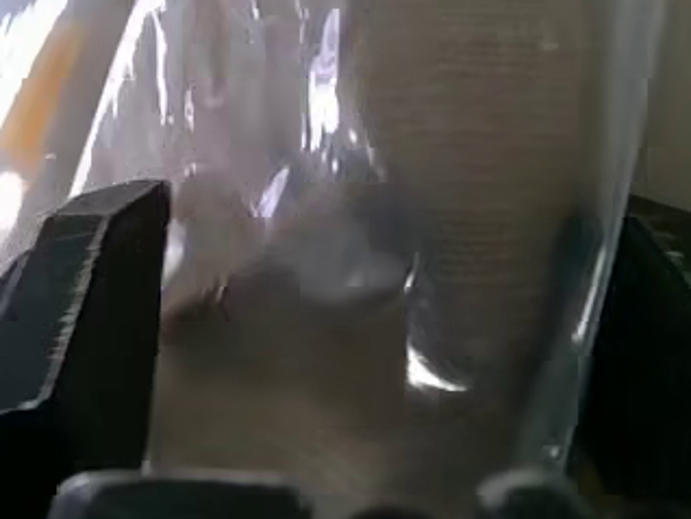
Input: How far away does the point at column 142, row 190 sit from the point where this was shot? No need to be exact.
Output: 94 mm
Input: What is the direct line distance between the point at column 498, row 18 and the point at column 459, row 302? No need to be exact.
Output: 29 mm
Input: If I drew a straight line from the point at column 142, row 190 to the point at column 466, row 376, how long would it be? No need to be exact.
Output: 40 mm
